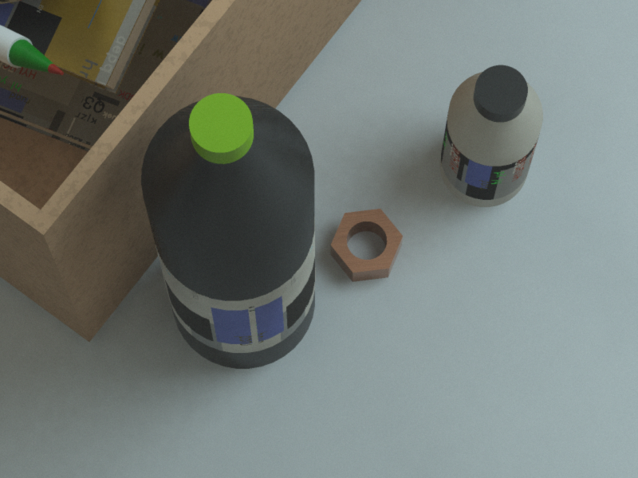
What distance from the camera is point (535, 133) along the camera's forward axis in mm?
1204

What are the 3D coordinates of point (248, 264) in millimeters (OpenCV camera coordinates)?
(-36, 13, 1048)

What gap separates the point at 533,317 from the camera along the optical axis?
49.95 inches

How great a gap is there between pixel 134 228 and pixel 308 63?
7.30 inches

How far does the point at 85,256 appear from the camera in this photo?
1.14 metres

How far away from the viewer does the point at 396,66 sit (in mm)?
1317

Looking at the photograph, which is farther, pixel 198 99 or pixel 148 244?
pixel 148 244

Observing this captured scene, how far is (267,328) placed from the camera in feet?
3.87

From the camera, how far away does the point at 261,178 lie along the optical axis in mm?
1008

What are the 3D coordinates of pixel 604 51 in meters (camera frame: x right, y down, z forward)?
(0.182, -0.120, 1.320)

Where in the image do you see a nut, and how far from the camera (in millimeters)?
(374, 225), 1271 millimeters

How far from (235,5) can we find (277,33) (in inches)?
4.27

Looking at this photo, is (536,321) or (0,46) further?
(536,321)

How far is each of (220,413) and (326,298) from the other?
97mm

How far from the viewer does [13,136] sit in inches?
51.07

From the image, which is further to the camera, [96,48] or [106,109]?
[106,109]

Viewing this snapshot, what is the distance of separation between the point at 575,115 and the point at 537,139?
0.333ft

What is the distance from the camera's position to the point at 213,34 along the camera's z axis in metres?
1.09
